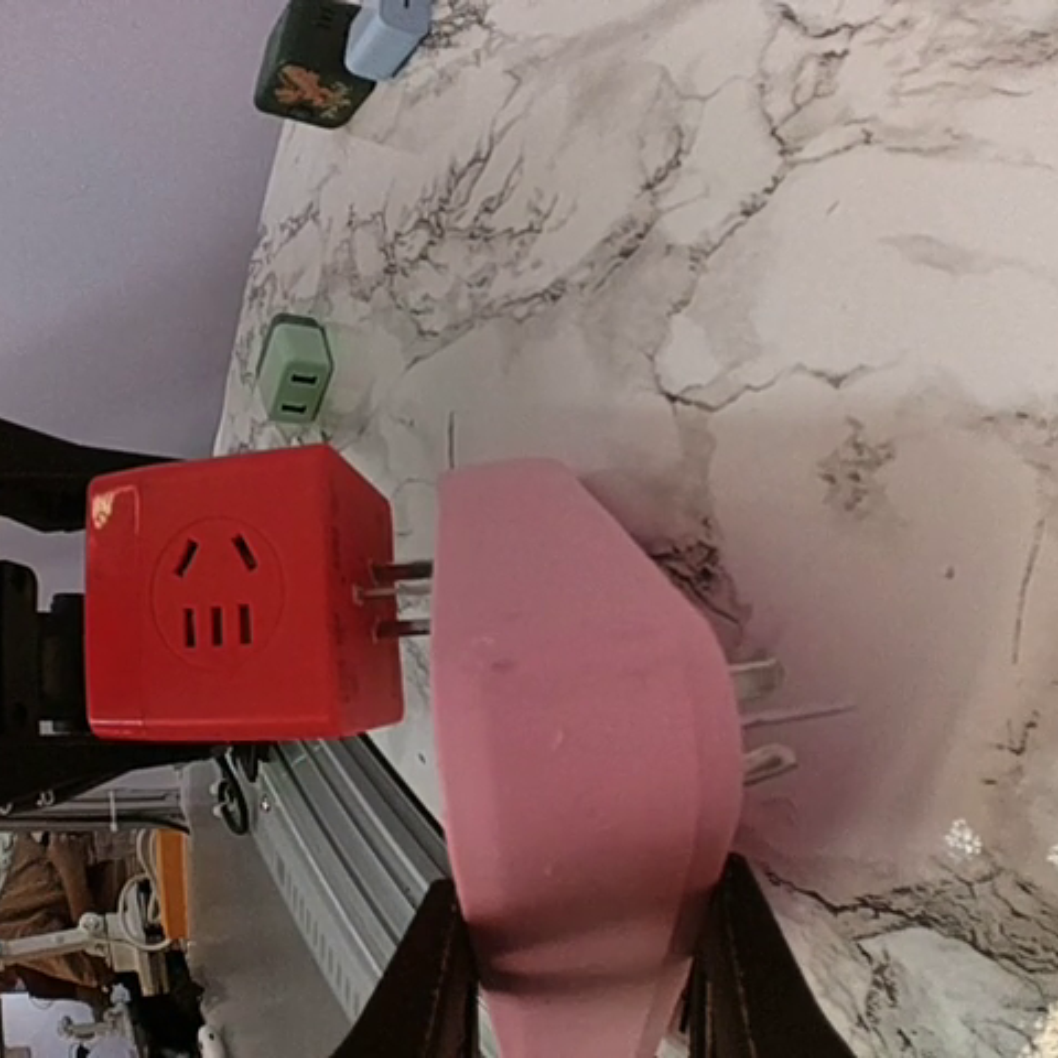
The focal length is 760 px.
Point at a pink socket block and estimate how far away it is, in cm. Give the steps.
Pixel: (587, 728)
Edge pixels: (439, 759), (739, 759)
Size in the image = 739 − 439 = 300 px
Actual size ≈ 2.9 cm
Distance = focal length × actual size ÷ size in the image = 760 × 2.9 ÷ 300 = 7.3 cm
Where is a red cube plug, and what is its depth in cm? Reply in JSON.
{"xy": [230, 622], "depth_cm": 14.0}
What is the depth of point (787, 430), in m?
0.143
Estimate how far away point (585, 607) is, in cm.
8.2
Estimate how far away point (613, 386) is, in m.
0.186
